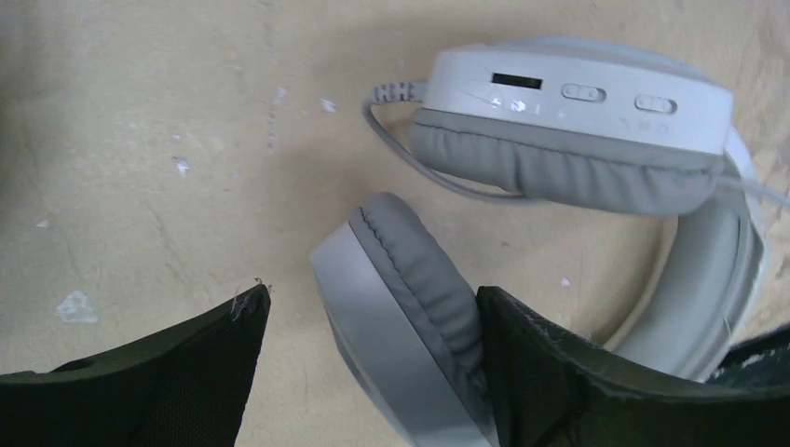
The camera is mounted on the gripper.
Are both of these false from the camera's view: 'the ear cup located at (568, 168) is right of the gripper' and 'the gripper is left of the ear cup'?
A. no
B. yes
=> A. no
Which way must the camera pan, left or right, for the white-and-grey headphones to leave the frame without ever passing the middle?
A. left
B. right
=> A. left
Would the white-and-grey headphones be on the right or left hand side of a person looking over the camera's shoulder?
A. left
B. right
=> B. right
